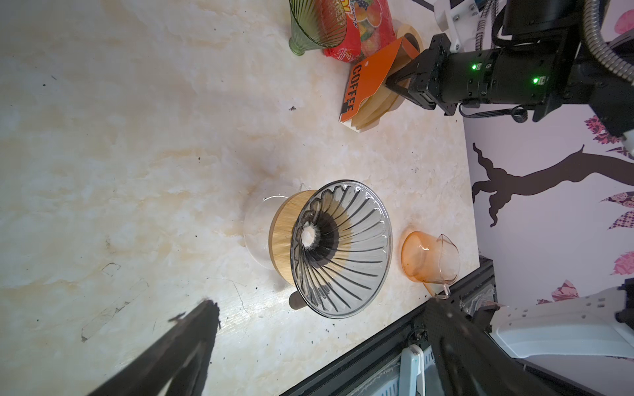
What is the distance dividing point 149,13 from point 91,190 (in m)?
0.21

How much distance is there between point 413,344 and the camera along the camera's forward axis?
464 millimetres

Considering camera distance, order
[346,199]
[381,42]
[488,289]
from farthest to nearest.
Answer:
[488,289]
[381,42]
[346,199]

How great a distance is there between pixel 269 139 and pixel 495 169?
2.294 ft

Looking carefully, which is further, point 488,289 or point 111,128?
point 488,289

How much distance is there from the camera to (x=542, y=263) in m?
0.61

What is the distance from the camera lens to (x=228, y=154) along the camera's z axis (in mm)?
314

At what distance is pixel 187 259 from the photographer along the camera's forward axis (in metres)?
0.28

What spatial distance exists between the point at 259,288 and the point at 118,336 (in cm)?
15.6

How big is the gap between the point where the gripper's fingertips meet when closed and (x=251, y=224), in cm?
25.1

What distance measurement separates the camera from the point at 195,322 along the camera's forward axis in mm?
80

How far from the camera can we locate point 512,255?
0.67 meters

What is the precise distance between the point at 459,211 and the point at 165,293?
0.69 m

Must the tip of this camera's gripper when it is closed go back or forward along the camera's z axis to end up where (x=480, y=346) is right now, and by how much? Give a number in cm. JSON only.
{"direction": "back", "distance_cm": 2.8}

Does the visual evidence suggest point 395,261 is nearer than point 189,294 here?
No

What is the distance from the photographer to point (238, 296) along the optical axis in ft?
1.01

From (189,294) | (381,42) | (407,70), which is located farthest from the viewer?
(381,42)

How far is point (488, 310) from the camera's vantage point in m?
0.45

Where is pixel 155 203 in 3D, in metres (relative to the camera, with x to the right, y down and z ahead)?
(-0.200, 0.017, 0.266)

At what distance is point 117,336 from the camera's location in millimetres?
242

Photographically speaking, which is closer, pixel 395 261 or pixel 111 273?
pixel 111 273

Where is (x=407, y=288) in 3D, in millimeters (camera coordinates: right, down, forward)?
(195, 210, 495)

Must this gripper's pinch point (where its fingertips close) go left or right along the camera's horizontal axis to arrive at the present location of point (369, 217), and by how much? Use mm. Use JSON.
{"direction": "right", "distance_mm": 50}

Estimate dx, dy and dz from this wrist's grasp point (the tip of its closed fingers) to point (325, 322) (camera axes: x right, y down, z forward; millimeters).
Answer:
(9, 165, 286)

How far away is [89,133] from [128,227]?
10.4 cm

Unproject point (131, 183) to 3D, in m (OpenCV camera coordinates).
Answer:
(-0.220, -0.005, 0.256)

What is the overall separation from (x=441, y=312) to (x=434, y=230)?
0.53m
